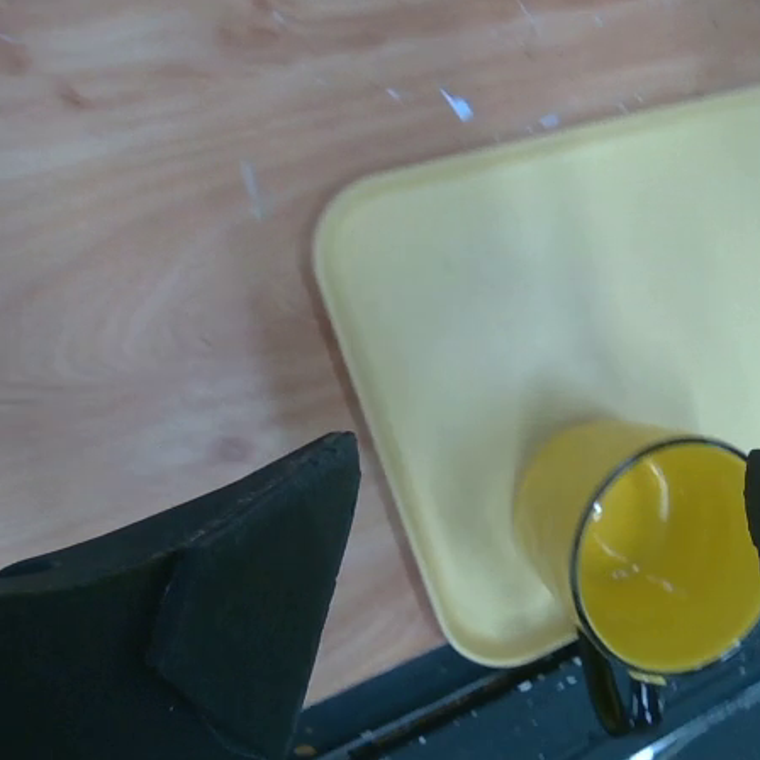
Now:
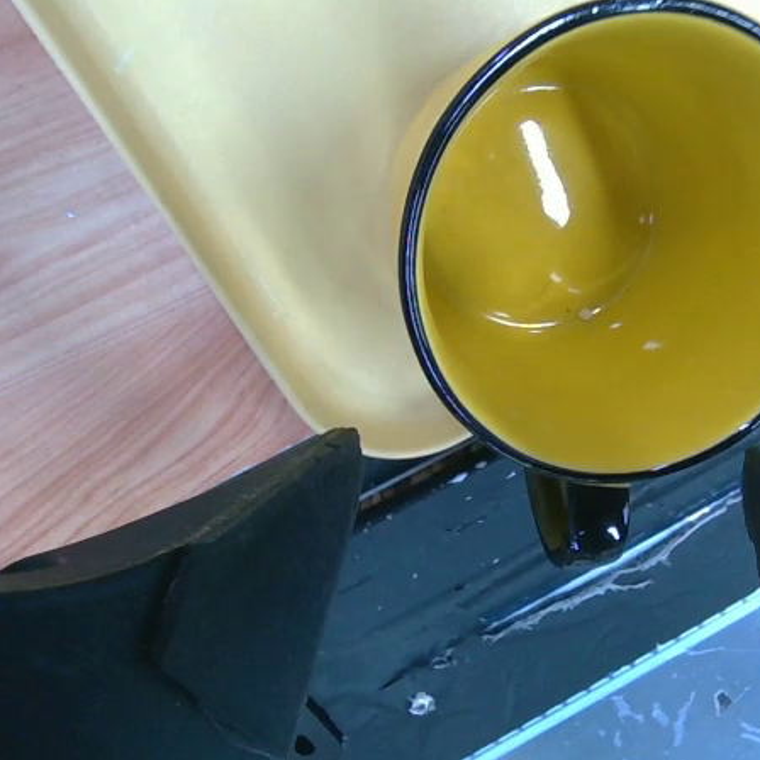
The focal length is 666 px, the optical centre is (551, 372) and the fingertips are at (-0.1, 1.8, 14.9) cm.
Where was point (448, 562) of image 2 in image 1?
[510, 753]
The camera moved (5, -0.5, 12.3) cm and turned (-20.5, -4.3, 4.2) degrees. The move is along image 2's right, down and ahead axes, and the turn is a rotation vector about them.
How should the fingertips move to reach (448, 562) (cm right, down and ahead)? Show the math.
Same point in image 1: (510, 753)
Lens distortion: small
With the camera's turn undone = (510, 753) rotated by (20.5, 4.3, -4.2) degrees = (579, 481)
Disparity in x = 579 - 448 = 131 px
Pixels from centre = 579 - 551 = 28 px
Depth = (focal length * move right - pixels from centre * move ahead) / disparity = (666 * 5 - 28 * 12.3) / 131 = (3330 - 344.4) / 131 = 2985.6 / 131 = 22.8 cm
Right of the camera = (x - centre x) * depth / focal length = (448 - 551) * 22.8 / 666 = -3.5 cm
Down from the camera = (y - centre y) * depth / focal length = (562 - 372) * 22.8 / 666 = 6.5 cm
From the fingertips = (right, down, depth) - fingertips = (-3.5, 6.5, 22.8) - (-0.1, 1.8, 14.9) = (-3.4, 4.7, 7.9) cm
Between the fingers? no
